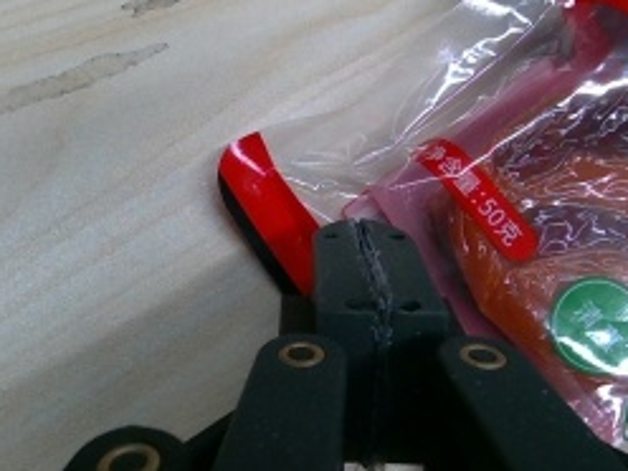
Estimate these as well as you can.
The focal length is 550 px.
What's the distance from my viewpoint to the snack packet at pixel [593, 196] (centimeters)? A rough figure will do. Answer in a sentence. From where the picture was taken, the snack packet at pixel [593, 196] is about 10 cm away.
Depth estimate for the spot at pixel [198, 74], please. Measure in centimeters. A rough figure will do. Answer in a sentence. The z-distance from the camera to the spot at pixel [198, 74] is 12 cm.
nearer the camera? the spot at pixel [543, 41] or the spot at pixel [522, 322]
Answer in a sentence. In the comparison between the spot at pixel [543, 41] and the spot at pixel [522, 322], the closer to the camera is the spot at pixel [522, 322].
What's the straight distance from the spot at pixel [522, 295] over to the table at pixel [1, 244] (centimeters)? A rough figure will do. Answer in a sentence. The vector from the spot at pixel [522, 295] to the table at pixel [1, 244] has a length of 9 cm.
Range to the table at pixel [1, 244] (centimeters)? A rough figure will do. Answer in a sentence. The distance from the camera to the table at pixel [1, 244] is 10 cm.
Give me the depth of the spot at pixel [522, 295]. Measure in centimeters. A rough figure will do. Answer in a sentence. In camera coordinates, the spot at pixel [522, 295] has a depth of 9 cm.
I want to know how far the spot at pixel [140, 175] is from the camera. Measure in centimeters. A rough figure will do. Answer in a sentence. The camera sees the spot at pixel [140, 175] at a depth of 11 cm.
